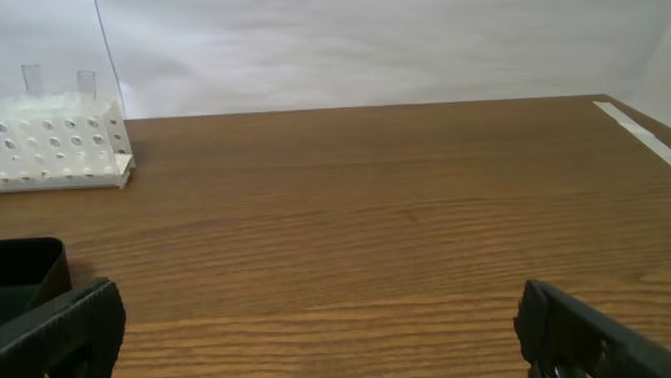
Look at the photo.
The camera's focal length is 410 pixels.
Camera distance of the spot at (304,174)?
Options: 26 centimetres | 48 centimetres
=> 48 centimetres
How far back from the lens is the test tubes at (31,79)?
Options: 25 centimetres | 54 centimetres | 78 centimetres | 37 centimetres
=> 54 centimetres
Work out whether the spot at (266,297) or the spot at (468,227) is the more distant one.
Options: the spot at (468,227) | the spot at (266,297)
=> the spot at (468,227)
